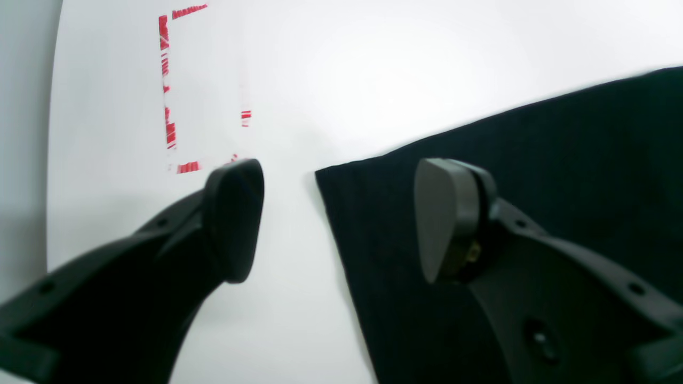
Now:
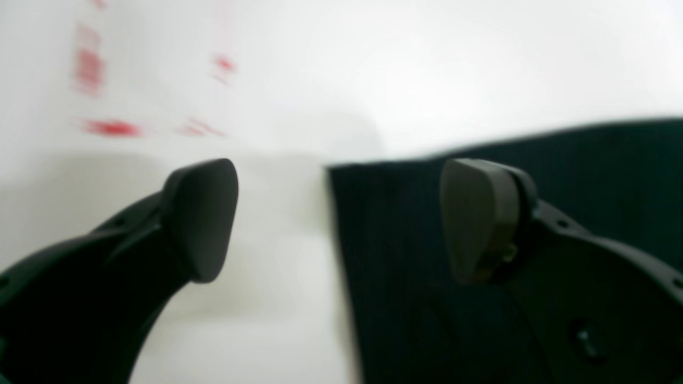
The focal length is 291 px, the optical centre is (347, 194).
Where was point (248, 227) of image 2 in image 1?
[266, 218]
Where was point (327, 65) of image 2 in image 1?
[307, 104]
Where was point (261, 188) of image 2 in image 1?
[272, 191]
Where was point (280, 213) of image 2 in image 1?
[285, 207]
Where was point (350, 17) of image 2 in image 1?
[318, 71]
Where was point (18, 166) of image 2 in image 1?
[134, 197]
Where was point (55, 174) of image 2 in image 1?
[154, 199]
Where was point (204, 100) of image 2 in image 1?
[234, 140]
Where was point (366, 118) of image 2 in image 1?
[336, 135]
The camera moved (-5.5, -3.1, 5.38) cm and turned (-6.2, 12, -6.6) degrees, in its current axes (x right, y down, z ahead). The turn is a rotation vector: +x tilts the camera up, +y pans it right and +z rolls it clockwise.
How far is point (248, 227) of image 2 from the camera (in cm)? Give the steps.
Match in image 1: (266, 218)
Lens distortion: small
Corrected for the turn = (266, 218) rotated by (6.2, -12, 6.6) degrees = (195, 173)
Shift in y = 173 - 227 = -54 px
Pixels from centre = 173 - 194 = -21 px
Depth = (focal length × move down - pixels from centre × move ahead) / shift = (291 × (-3.1) - (-21) × 5.38) / (-54) = (-902.1 - (-112.98)) / (-54) = -789.12 / (-54) = 14.6 cm
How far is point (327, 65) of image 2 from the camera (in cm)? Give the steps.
Match in image 1: (307, 104)
Lens distortion: small
Corrected for the turn = (307, 104) rotated by (6.2, -12, 6.6) degrees = (253, 54)
Shift in x = 253 - 327 = -74 px
Pixels from centre = 253 - 347 = -94 px
Depth = (focal length × move right - pixels from centre × move ahead) / shift = (291 × (-5.5) - (-94) × 5.38) / (-74) = (-1600.5 - (-505.72)) / (-74) = -1094.78 / (-74) = 14.8 cm
